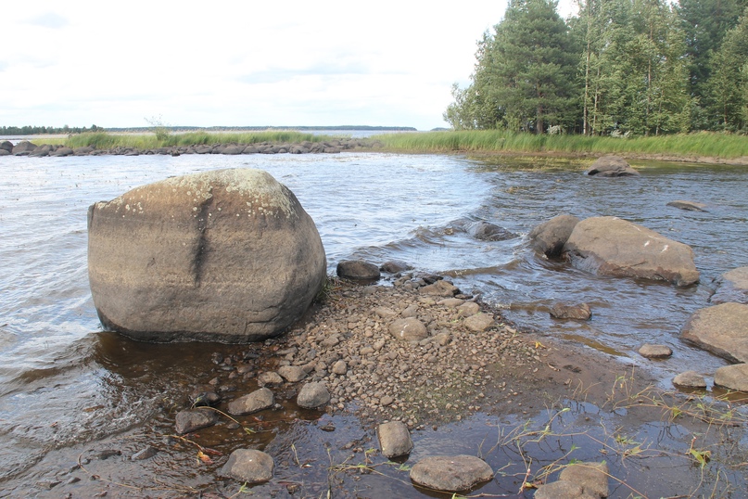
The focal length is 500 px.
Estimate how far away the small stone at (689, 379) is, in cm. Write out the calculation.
Endpoints: (672, 380), (706, 382)
Real span ≈ 35.6 cm
Apparent span = √((706 - 672)² + (382 - 380)²) = 34 px
Depth = focal length × real span / apparent span = 500 × 35.6 / 34 = 523.5 cm
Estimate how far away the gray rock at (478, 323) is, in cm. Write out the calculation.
Endpoints: (465, 327), (493, 317)
Real span ≈ 38.7 cm
Apparent span = √((493 - 465)² + (327 - 317)²) = 30 px
Depth = focal length × real span / apparent span = 500 × 38.7 / 30 = 645.0 cm
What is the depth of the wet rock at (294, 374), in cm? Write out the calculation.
Endpoints: (278, 373), (306, 374)
Real span ≈ 31.5 cm
Apparent span = √((306 - 278)² + (374 - 373)²) = 28 px
Depth = focal length × real span / apparent span = 500 × 31.5 / 28 = 562.5 cm
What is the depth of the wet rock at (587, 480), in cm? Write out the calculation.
Endpoints: (558, 478), (608, 478)
Real span ≈ 37.4 cm
Apparent span = 608 - 558 = 50 px
Depth = focal length × real span / apparent span = 500 × 37.4 / 50 = 374.0 cm
